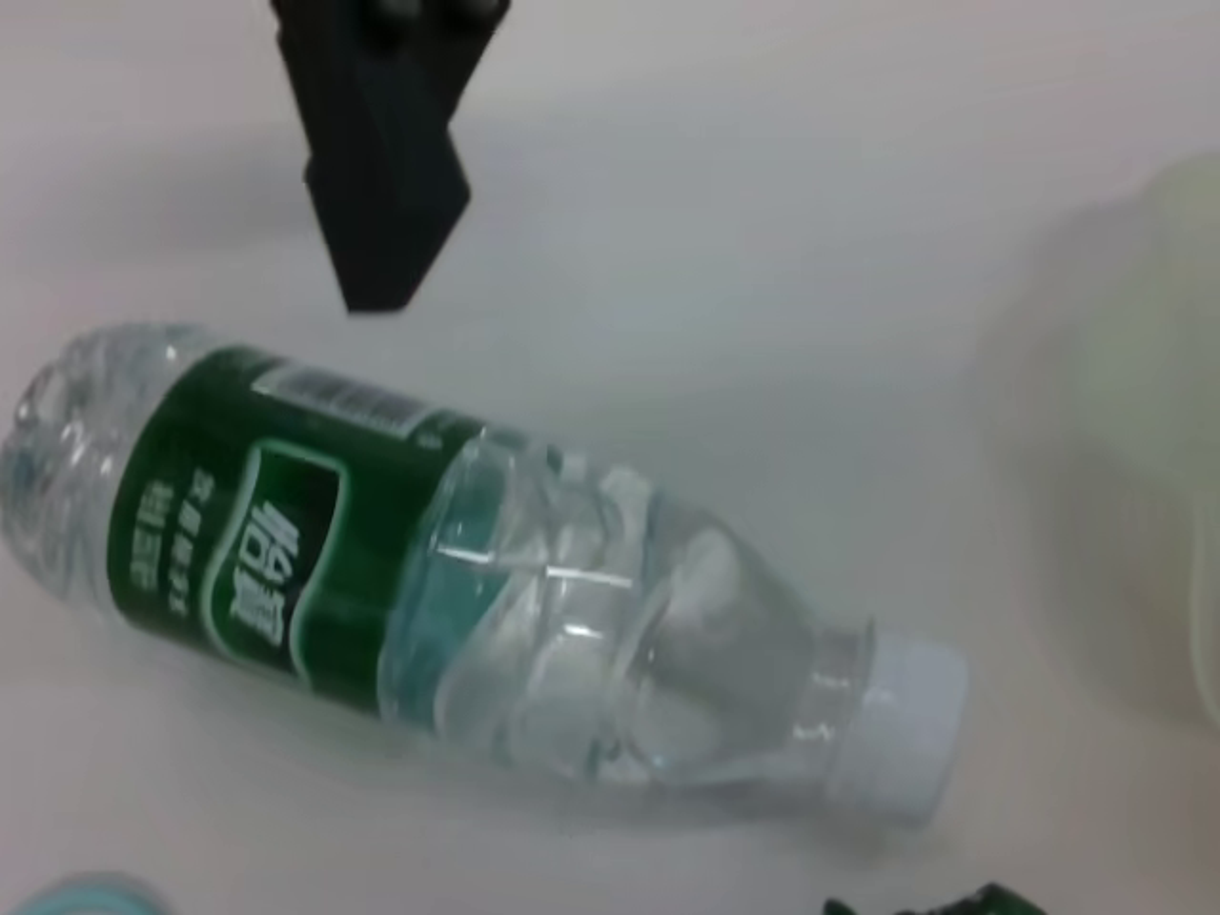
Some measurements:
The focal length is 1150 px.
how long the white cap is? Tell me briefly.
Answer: Probably 3 cm.
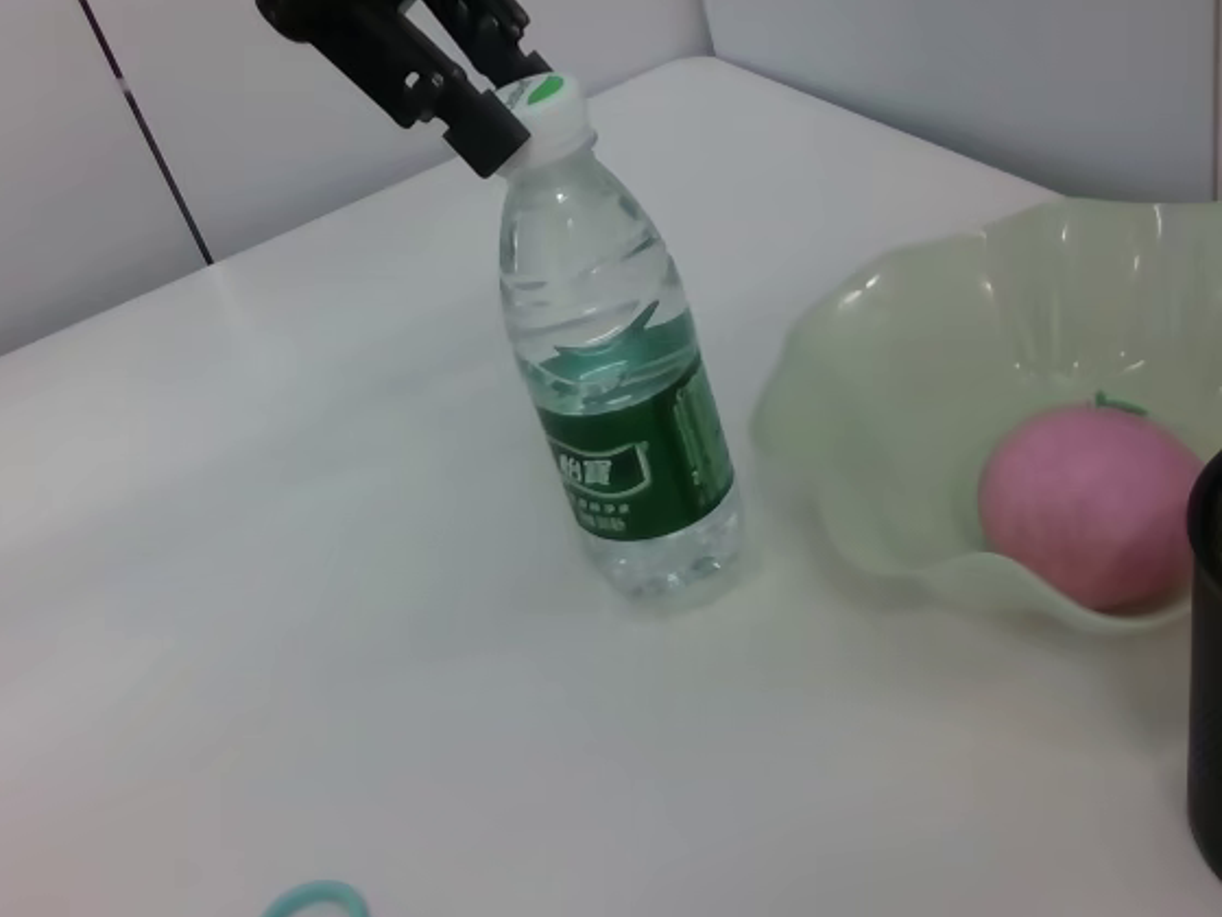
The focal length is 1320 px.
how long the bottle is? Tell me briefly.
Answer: Probably 18 cm.
